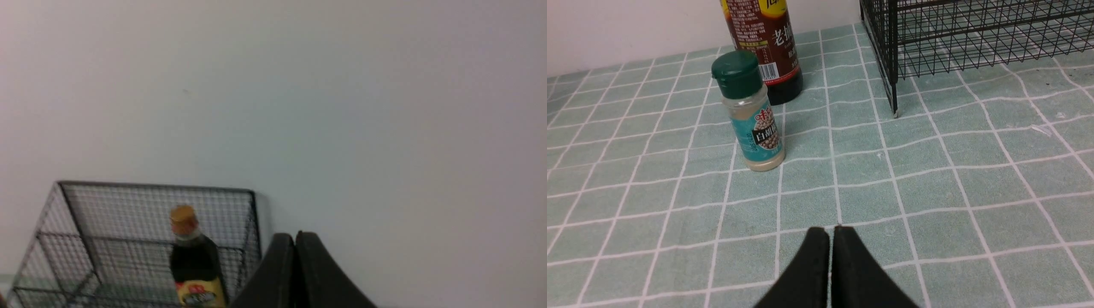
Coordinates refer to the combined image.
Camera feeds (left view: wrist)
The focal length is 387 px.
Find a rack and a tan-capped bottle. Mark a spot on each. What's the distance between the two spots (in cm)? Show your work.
Rack: pixel (128, 213), depth ≈ 70.2 cm
Tan-capped bottle: pixel (194, 261), depth ≈ 51.8 cm
Offset across the image ≈ 16.4 cm
Depth offset = 70.2 − 51.8 = 18.4 cm
Straight-line distance = √(offset across the image² + depth offset²) = √(16.4² + 18.4²) = 24.6 cm
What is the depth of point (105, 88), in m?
0.572
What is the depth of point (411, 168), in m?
0.565
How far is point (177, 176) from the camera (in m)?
0.636
